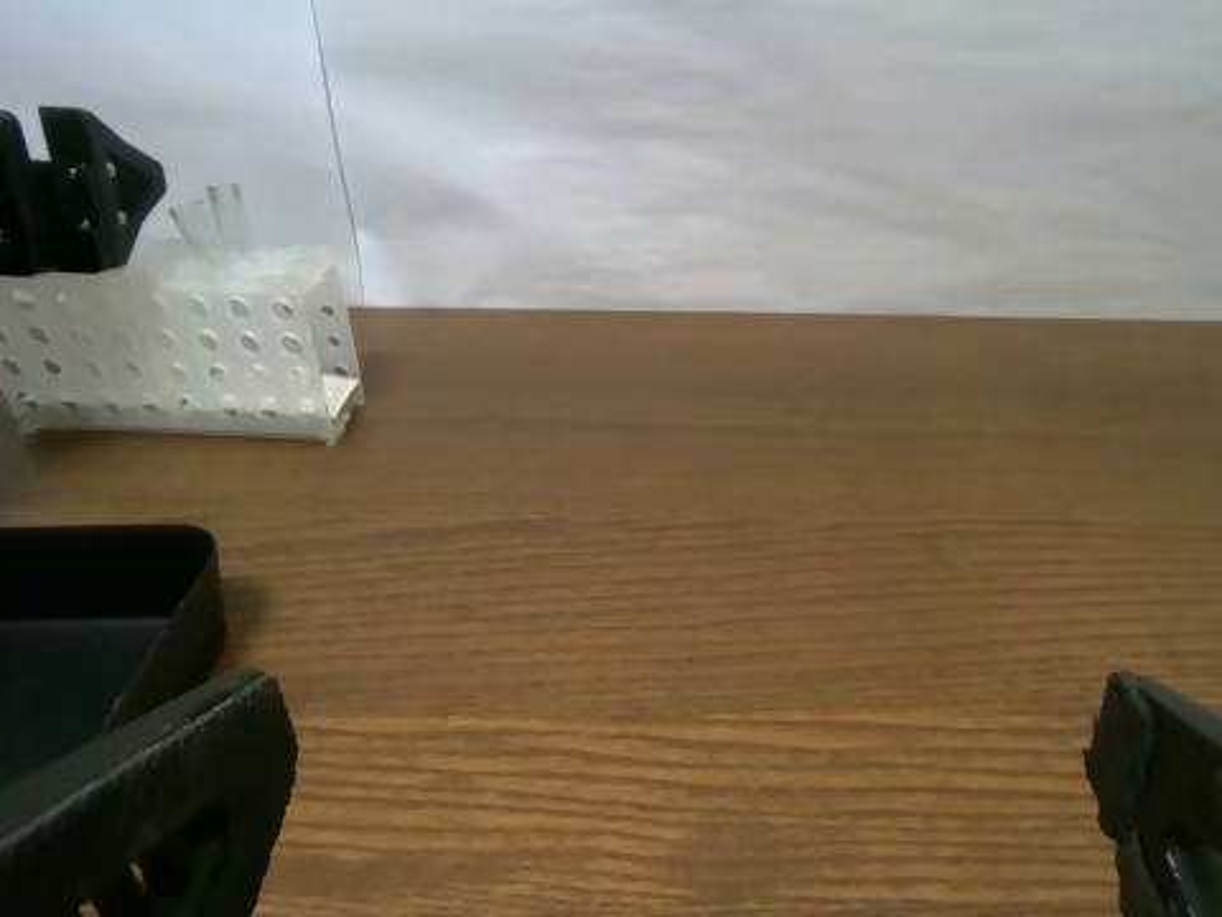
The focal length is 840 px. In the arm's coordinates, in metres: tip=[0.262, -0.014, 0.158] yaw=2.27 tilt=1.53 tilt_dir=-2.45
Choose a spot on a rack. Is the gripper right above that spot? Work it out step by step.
Rack: pixel (169, 345)
Going straight down, the gripper lands: below the picture
Offset right in the picture ≈ -0.275 m
Offset up in the picture ≈ 0.332 m
Picture right, in the arm's axes = (cos(yaw), sin(yaw)) = (cos(2.27), sin(2.27)) = (-0.644, 0.765)
Picture up, in the arm's axes = (-sin(yaw), cos(yaw)) = (-0.765, -0.644)
Move = offset right · picture right + offset up · picture up = -0.275 · (-0.644, 0.765) + 0.332 · (-0.765, -0.644) = (-0.077, -0.424) m
New position = tip + move = (0.262, -0.014) + (-0.077, -0.424) = (0.185, -0.438) m
Distance to move = √((-0.077)² + (-0.424)²) = 0.431 m
Lined up (within 0.02 m)? 0.431 ≥ 0.02, so no
